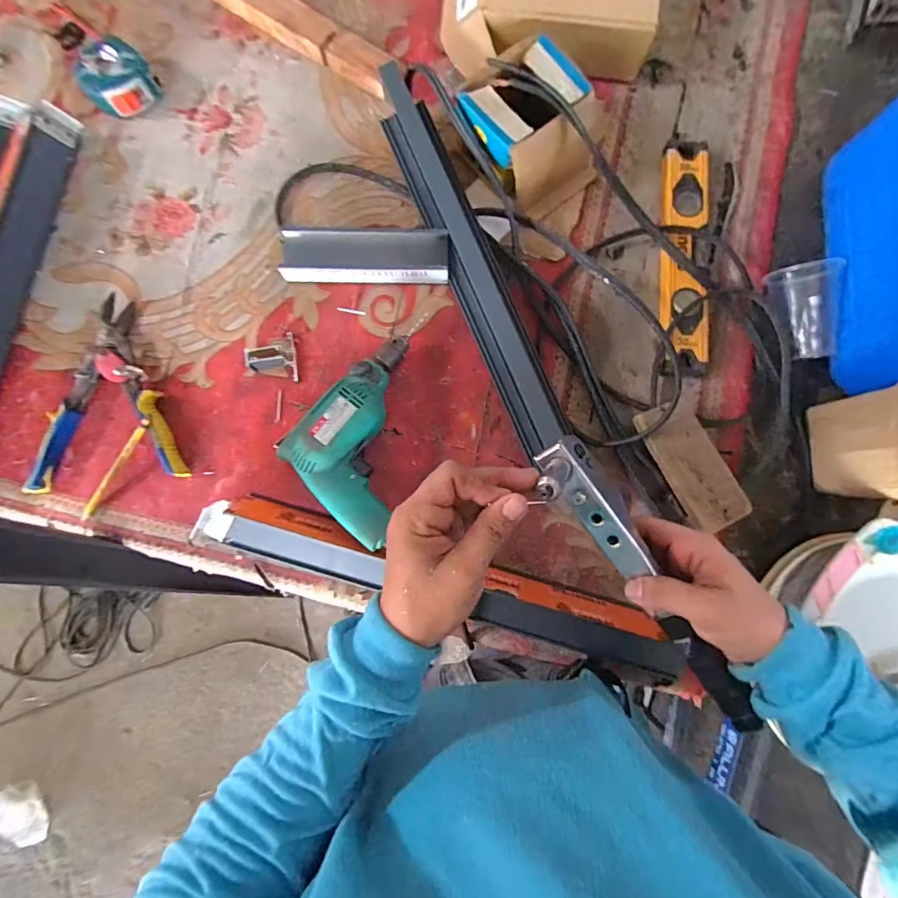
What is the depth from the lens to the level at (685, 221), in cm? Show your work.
Edge pixels: (685, 141), (683, 363)
Real size across the line of sight ~ 26.9 cm
Size in pixels = sqrt((685 - 683)**2 + (363 - 141)**2) = 222 px
Focal length ~ 480 px
Depth = focal length * real size / size in pixels = 480 * 26.9 / 222 = 58.2 cm
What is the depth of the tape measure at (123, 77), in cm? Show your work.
Edge pixels: (83, 43), (150, 109)
Real size across the line of sight ~ 11.6 cm
Size in pixels = sqrt((150 - 83)**2 + (109 - 43)**2) = 94 px
Depth = focal length * real size / size in pixels = 480 * 11.6 / 94 = 59.2 cm
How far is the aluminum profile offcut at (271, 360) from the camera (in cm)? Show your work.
Edge pixels: (244, 357), (297, 357)
Real size across the line of sight ~ 6.1 cm
Size in pixels = 297 - 244 = 53 px
Depth = focal length * real size / size in pixels = 480 * 6.1 / 53 = 55.2 cm
